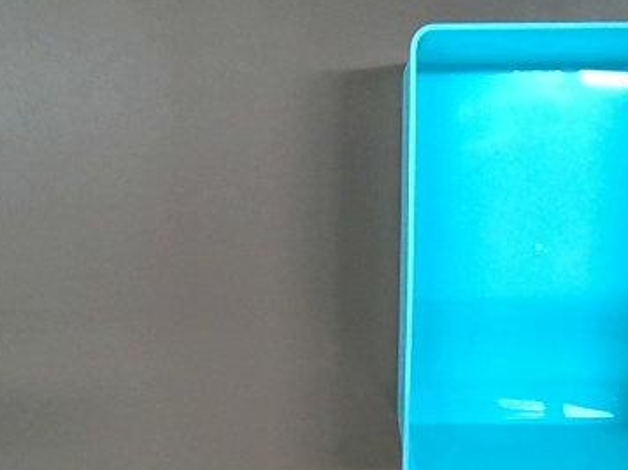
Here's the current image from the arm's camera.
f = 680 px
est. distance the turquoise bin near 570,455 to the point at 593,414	68 mm
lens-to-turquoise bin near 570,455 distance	530 mm
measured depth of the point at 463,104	549 mm
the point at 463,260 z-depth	565 mm
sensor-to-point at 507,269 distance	567 mm
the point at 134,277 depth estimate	563 mm
